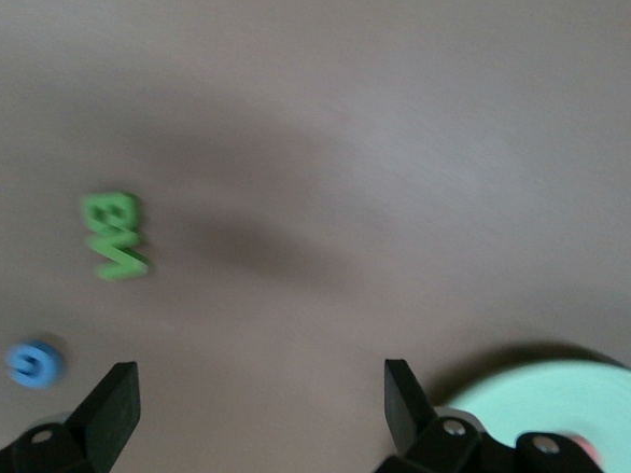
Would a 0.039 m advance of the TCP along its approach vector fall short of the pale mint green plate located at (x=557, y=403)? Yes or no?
yes

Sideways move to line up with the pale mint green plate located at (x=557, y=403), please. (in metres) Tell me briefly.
Roughly 0.188 m right for the pale mint green plate located at (x=557, y=403).

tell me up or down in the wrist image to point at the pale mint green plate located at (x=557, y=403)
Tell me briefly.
Down, in the camera frame.

